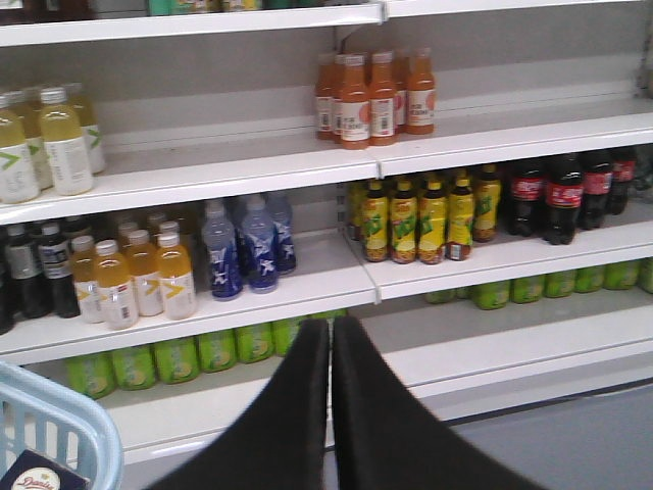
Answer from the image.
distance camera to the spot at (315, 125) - 129.6 centimeters
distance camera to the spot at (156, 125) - 122.6 centimeters
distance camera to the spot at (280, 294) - 116.5 centimeters
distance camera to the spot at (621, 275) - 151.3 centimeters
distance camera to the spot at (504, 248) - 130.1 centimeters
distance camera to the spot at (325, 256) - 131.1 centimeters
